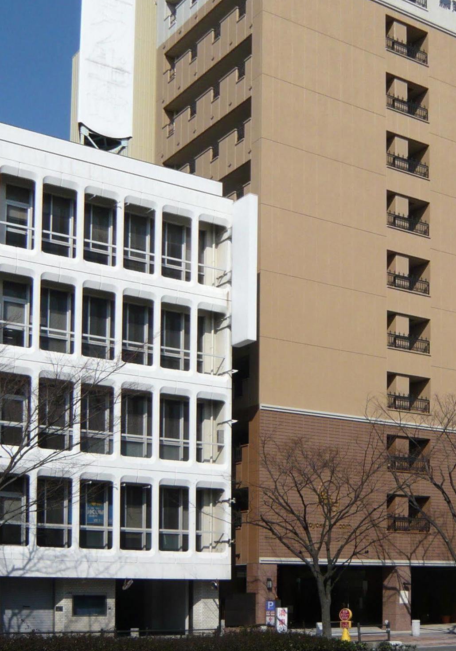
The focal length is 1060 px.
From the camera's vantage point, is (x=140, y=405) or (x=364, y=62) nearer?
(x=140, y=405)

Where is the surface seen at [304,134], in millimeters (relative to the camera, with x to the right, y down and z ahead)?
(3862, -9670, 53539)

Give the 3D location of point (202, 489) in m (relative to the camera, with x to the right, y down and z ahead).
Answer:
(-1.11, 7.10, 45.70)

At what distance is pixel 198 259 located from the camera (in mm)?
47306

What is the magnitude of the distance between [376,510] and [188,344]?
13.8 m

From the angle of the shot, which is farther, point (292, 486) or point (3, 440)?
point (292, 486)

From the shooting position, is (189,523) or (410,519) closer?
(189,523)

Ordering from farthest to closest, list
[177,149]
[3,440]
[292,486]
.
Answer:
[177,149] → [292,486] → [3,440]

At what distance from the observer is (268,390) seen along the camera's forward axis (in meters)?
49.6

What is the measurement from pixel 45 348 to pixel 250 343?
10.8 metres

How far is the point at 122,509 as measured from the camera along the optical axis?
141 ft

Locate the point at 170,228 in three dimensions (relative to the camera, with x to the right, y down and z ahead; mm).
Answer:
(-2549, -4337, 47024)

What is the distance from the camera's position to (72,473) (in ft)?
134

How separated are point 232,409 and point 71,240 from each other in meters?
13.1

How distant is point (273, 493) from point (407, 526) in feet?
32.4

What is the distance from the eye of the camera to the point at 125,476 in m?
42.5

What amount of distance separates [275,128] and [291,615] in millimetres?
24600

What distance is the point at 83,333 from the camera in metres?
42.7

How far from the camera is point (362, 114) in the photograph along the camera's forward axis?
56182 mm

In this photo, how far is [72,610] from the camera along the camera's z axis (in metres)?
40.8

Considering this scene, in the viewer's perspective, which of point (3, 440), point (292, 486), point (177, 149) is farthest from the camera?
point (177, 149)

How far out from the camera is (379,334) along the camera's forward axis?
179ft

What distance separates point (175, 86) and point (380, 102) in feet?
41.8
